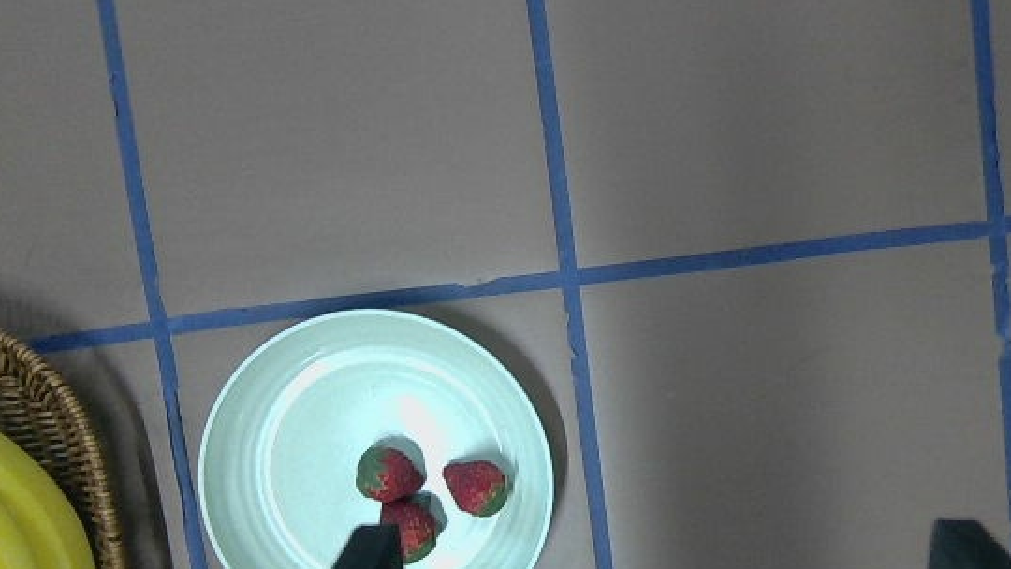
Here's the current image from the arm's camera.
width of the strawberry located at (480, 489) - 29 millimeters.
